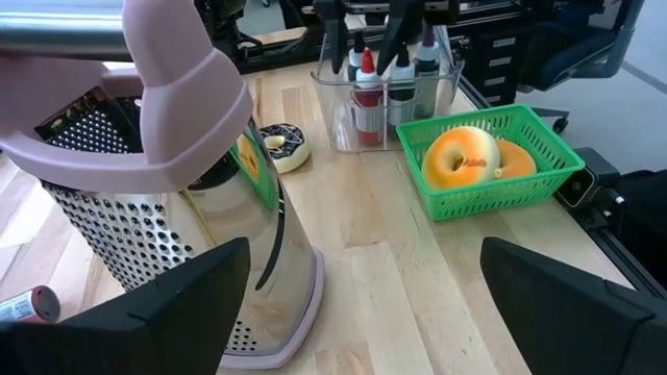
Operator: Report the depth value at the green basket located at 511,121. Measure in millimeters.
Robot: 388 millimeters.
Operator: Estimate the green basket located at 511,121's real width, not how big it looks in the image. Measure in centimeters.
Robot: 15.5 centimeters.
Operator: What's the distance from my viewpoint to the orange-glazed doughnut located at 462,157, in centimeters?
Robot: 34.6 centimeters.
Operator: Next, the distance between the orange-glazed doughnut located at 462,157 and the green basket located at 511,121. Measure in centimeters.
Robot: 9.6 centimeters.
